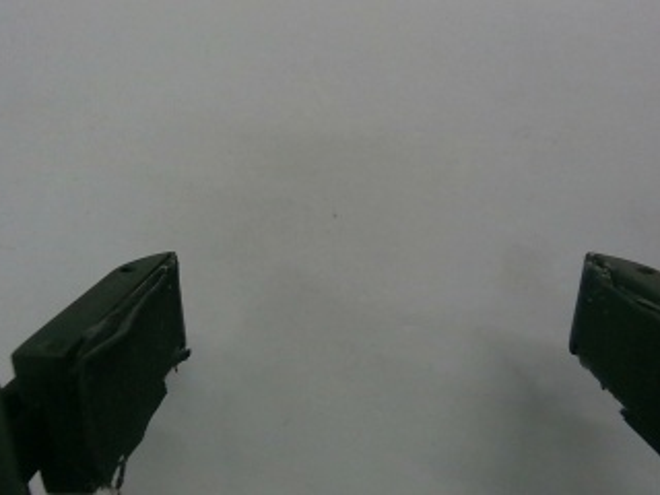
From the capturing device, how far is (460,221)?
0.13 meters

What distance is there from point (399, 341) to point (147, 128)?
4.24 inches

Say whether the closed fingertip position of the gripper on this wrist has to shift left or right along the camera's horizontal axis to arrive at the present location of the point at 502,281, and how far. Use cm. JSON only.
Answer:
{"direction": "right", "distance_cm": 3.7}

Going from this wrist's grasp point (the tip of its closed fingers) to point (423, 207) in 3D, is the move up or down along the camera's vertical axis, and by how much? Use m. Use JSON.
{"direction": "up", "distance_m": 0.021}

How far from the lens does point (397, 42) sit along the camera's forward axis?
0.560 ft

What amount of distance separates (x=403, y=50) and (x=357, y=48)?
0.02 metres

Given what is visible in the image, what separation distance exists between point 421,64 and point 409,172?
0.165 ft

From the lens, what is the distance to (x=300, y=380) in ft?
0.37

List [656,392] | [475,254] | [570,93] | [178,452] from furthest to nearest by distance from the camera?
[570,93] → [475,254] → [178,452] → [656,392]

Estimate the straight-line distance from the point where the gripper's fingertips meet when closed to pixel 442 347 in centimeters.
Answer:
2.6

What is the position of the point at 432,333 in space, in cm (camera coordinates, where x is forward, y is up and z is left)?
(11.7, -2.2, -2.7)

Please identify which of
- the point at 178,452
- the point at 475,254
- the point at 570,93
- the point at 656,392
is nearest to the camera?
the point at 656,392

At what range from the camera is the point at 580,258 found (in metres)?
0.13

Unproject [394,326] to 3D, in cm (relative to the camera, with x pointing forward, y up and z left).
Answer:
(11.8, -2.1, -1.7)

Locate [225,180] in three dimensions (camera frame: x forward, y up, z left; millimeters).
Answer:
(141, 21, 32)

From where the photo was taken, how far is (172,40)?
0.17 m

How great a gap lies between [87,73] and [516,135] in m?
0.15

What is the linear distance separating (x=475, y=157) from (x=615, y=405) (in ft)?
0.26

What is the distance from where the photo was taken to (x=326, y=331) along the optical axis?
117 millimetres

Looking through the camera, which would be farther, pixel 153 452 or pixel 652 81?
pixel 652 81

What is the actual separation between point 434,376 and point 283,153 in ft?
0.27

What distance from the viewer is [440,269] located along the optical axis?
0.413ft

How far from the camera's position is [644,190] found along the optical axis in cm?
13.8

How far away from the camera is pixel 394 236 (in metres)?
0.13

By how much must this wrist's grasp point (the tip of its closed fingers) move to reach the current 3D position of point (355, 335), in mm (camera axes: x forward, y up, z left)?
(5, -14, 4)

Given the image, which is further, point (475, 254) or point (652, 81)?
point (652, 81)

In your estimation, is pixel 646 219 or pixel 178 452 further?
pixel 646 219
